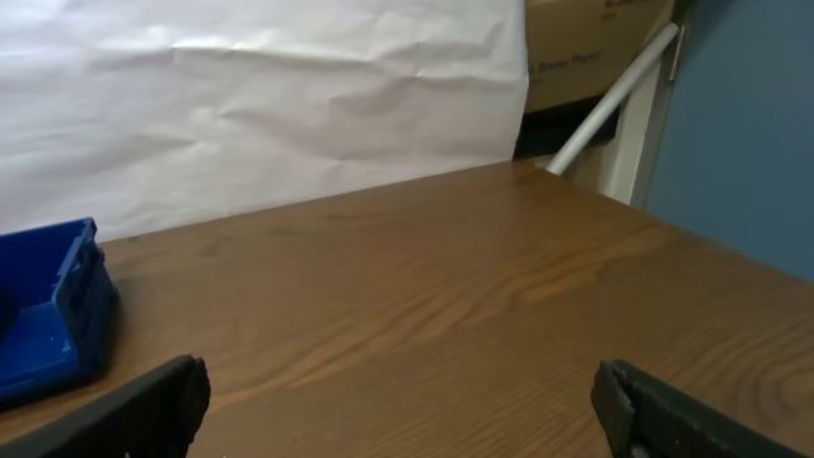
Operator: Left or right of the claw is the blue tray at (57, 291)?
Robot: left
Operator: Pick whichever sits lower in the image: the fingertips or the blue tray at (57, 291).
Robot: the fingertips
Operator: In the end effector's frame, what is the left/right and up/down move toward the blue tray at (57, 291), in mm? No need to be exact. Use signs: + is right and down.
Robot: -253, 105
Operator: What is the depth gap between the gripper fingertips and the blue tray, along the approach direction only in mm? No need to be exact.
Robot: 164
